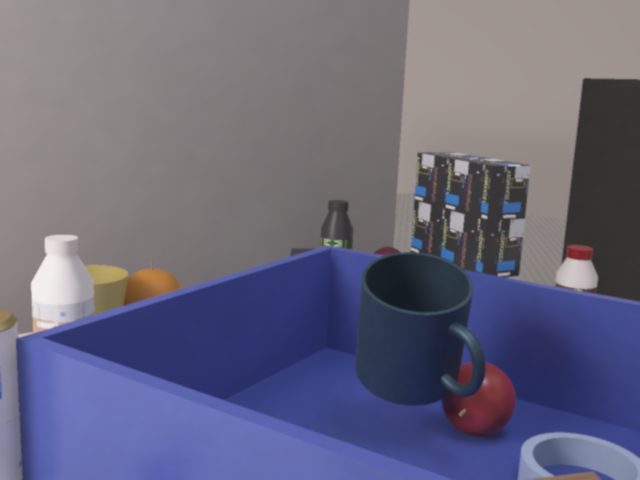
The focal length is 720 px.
What's the distance to the mug at (411, 340) from the camera position? (Unit: m)
Answer: 0.556 m
Am I right that the surface at (162, 252) is closer to the camera than the surface at (8, 411), or not? (Y/N)
Answer: N
Can you see whether the box at (471, 211) or the surface at (245, 271) is farther from the camera?
Answer: the box at (471, 211)
